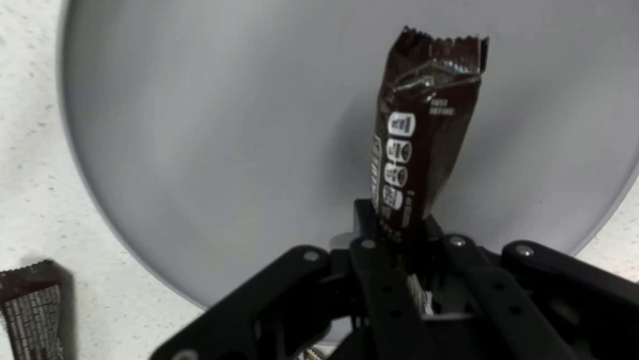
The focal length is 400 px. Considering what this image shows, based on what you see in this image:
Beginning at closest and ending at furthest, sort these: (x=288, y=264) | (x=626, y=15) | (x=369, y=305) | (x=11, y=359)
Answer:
(x=369, y=305) → (x=288, y=264) → (x=626, y=15) → (x=11, y=359)

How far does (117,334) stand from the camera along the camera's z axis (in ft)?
0.874

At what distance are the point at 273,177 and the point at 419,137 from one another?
0.104 metres

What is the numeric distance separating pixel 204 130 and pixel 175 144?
0.016 m

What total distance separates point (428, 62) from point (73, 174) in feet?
0.609

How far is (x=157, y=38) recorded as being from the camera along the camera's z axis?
0.172 metres

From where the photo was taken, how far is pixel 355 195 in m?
0.212

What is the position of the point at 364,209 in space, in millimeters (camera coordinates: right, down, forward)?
(18, 12, 160)

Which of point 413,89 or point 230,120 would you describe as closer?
point 413,89

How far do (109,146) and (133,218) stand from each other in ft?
0.139

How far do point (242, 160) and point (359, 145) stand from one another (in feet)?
0.192

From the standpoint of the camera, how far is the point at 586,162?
0.659 ft

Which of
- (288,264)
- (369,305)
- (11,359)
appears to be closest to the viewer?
(369,305)

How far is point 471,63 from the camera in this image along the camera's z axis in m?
0.111

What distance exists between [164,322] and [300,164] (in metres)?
0.148

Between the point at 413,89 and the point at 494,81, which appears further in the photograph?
the point at 494,81

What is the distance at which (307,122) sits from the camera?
19.4cm

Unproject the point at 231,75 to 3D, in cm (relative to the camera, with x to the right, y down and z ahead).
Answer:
(-3.9, -4.7, 18.3)

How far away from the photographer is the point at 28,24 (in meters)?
0.173

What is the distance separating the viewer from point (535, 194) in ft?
0.686

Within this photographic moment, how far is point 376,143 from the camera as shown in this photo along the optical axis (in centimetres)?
13.0

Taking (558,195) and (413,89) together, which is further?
(558,195)

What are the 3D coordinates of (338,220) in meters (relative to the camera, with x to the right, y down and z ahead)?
(0.010, 0.022, 0.219)
